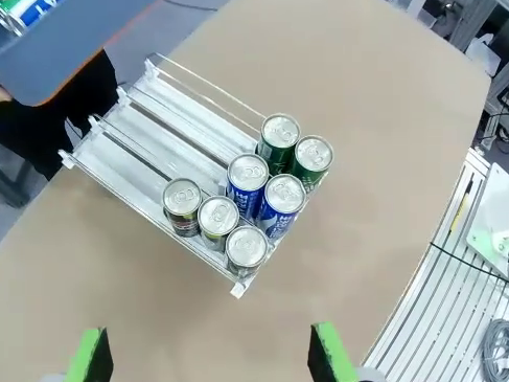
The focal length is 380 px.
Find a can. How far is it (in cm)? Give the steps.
Location: (250, 195)
Edges: (227, 179), (262, 190)
Size in pixels = sqrt((262 - 227)**2 + (190 - 179)**2) = 37 px
Actual size ~ 4.5 cm
Depth = focal length * actual size / size in pixels = 380 * 4.5 / 37 = 46.2 cm
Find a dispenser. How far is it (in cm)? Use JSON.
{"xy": [148, 134], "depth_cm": 63.2}
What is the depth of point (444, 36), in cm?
183.2
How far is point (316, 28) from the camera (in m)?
0.701
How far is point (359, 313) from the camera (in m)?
0.549
